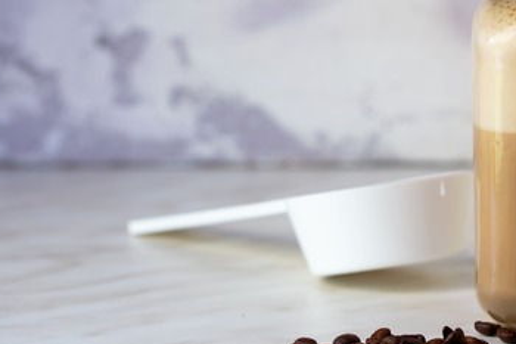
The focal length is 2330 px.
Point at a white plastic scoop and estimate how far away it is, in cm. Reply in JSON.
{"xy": [358, 222], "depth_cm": 83.9}
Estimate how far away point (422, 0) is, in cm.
110.2
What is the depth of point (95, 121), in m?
1.129
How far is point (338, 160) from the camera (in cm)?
112.4
